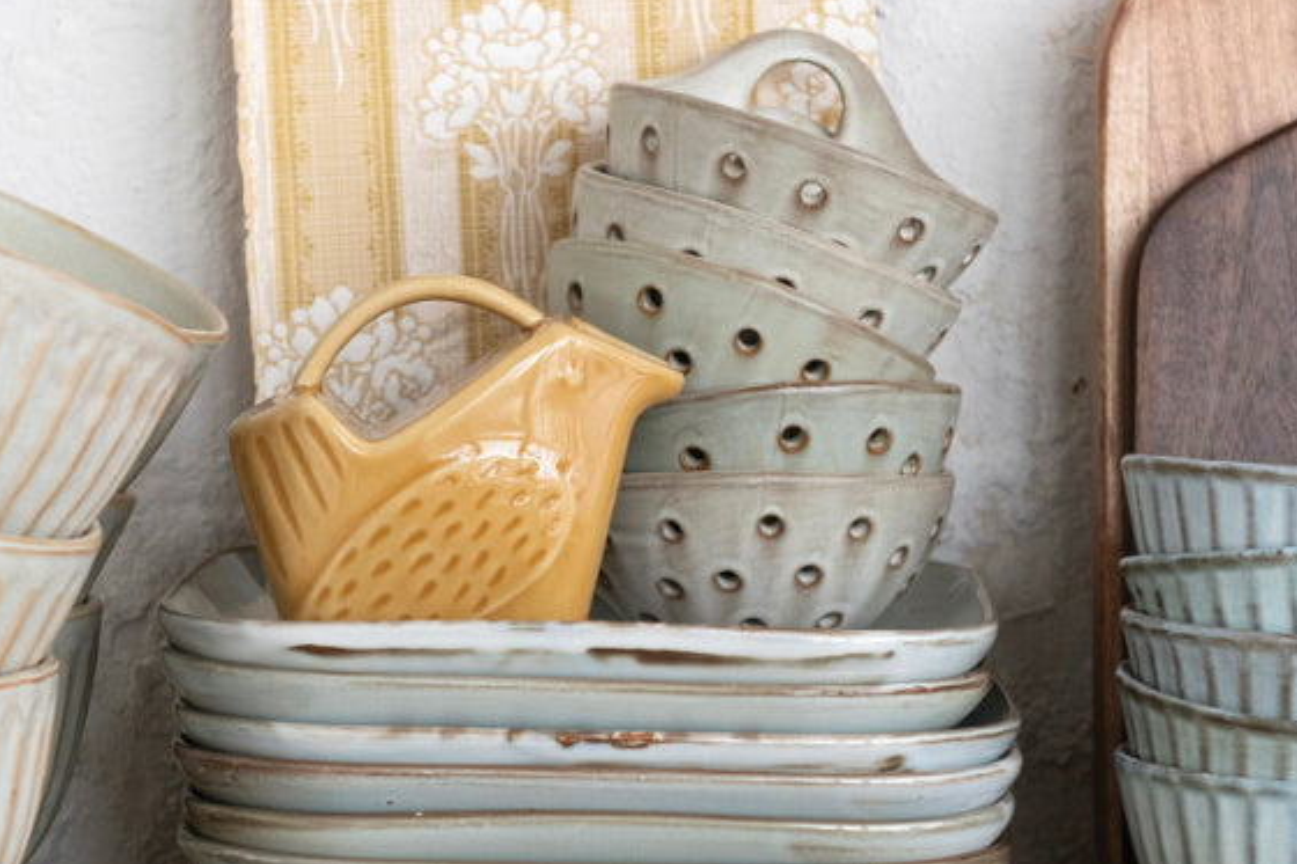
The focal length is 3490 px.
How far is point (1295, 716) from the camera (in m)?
0.842
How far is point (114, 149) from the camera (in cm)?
96.8
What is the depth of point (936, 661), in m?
0.840
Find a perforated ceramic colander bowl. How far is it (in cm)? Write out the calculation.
Location: (797, 154)
Opposite edges: (614, 86), (990, 232)
Size in the image = √((990 − 614)² + (232 − 86)²) = 403 px
Physical size ≈ 10.0 cm
Distance from the camera = focal length × physical size / size in the image = 3490 × 10.0 / 403 = 86.6 cm
